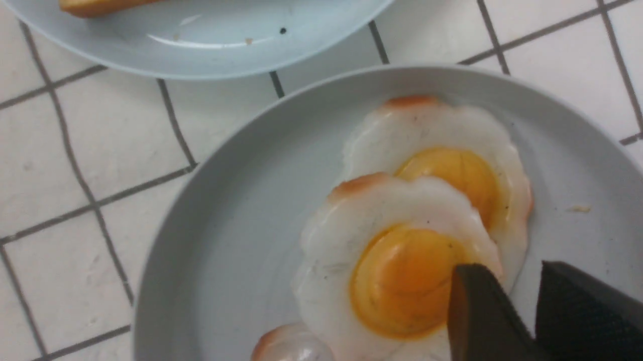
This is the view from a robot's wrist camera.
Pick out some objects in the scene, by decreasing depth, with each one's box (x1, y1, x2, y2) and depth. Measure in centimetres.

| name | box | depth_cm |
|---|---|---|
| gray plate | [134, 66, 643, 361] | 17.1 |
| light blue plate | [3, 0, 394, 80] | 16.8 |
| fried egg | [342, 96, 532, 291] | 16.1 |
| fried egg | [292, 173, 503, 361] | 15.2 |

